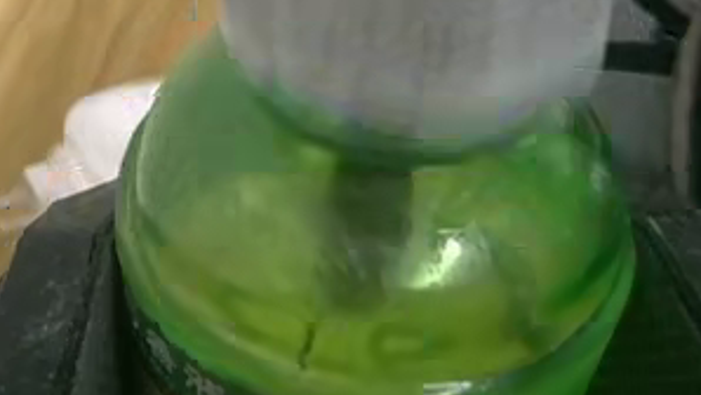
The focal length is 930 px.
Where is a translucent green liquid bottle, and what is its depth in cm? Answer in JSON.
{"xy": [375, 327], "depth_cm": 6.3}
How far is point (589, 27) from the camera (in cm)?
6.1
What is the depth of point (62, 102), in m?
0.424
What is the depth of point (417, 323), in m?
0.063
